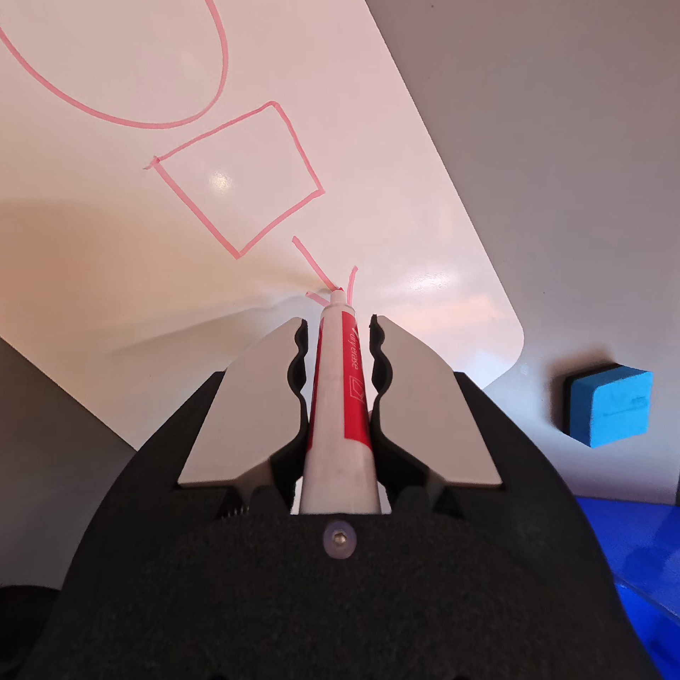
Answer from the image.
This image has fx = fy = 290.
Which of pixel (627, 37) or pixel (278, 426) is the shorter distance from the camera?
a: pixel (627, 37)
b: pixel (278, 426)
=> b: pixel (278, 426)
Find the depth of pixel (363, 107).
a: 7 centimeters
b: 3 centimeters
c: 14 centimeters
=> c: 14 centimeters
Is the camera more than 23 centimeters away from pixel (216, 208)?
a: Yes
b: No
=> b: No
